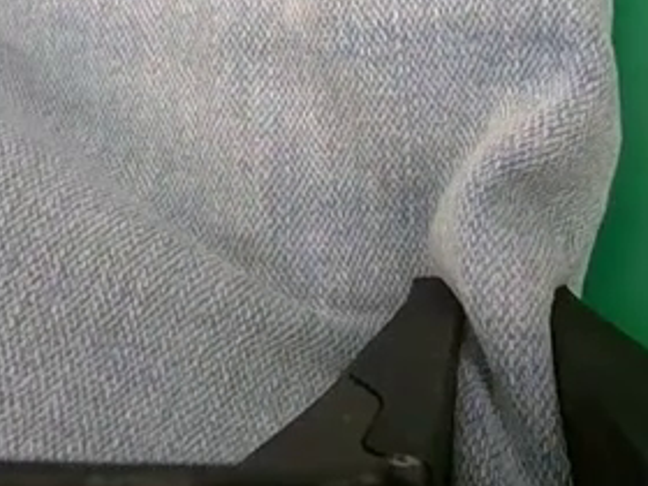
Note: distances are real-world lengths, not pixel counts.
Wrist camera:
> How far are point (575, 403) and point (59, 1) from each other?
11.9 cm
> What's the depth of point (436, 179) in this frame?
11.4 cm
> Tell me the distance from the camera to point (59, 334).
12.4 cm
> How much is the distance from point (436, 179) to point (59, 334)?
6.4 cm
> How far is point (190, 248) from where the picture was taken?
12.7 cm
> how much behind point (575, 403) is point (8, 12)
7.0 cm
> Find out if point (362, 281) is farther than 30 cm from the camera
Reply YES or NO.
NO
